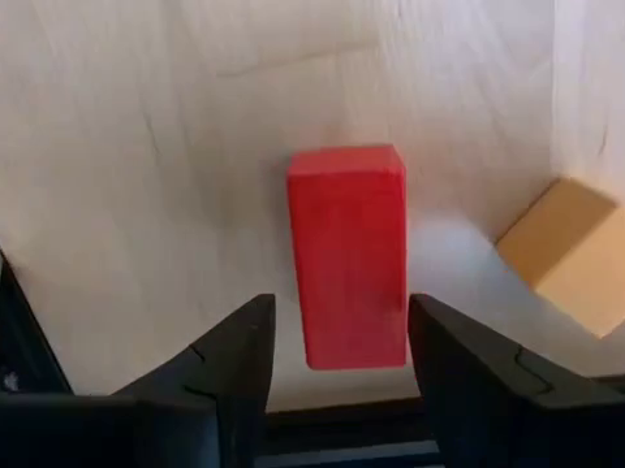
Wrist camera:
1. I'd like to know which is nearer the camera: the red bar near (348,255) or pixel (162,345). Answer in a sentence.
Of the red bar near (348,255) and pixel (162,345), the camera is closer to the red bar near (348,255).
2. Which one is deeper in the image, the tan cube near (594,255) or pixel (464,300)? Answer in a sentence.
Out of pixel (464,300) and the tan cube near (594,255), the one further from the camera is pixel (464,300).
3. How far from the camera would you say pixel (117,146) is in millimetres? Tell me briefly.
Pixel (117,146) lies at roughly 131 mm from the camera.
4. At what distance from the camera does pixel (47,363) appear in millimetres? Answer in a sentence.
In this image, the depth of pixel (47,363) is roughly 164 mm.
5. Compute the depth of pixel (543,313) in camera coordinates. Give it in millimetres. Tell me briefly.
The distance from the camera to pixel (543,313) is 146 mm.
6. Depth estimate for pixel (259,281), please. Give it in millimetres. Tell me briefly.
Pixel (259,281) lies at roughly 146 mm from the camera.
